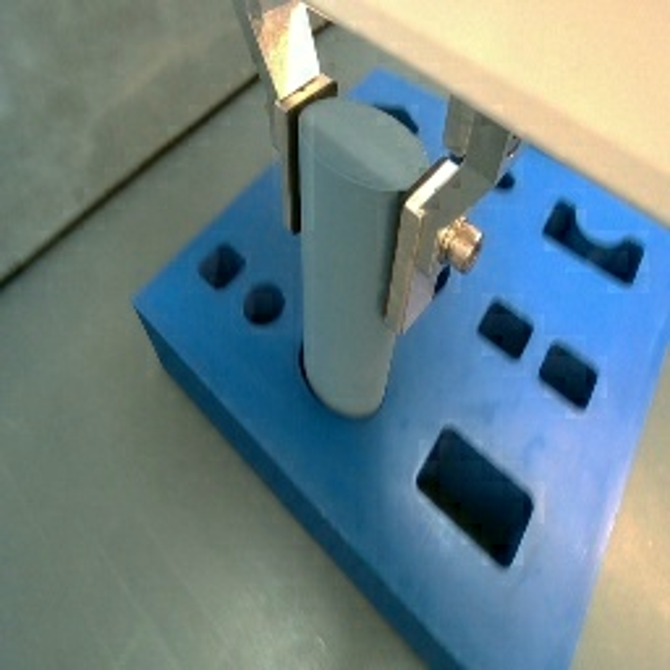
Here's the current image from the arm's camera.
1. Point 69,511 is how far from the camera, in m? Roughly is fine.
0.22 m
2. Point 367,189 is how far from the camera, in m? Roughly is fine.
0.11 m
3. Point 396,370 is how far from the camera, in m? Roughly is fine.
0.20 m
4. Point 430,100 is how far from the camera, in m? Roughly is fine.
0.30 m
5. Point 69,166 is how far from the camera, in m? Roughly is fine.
0.31 m
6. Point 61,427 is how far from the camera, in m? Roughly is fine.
0.24 m
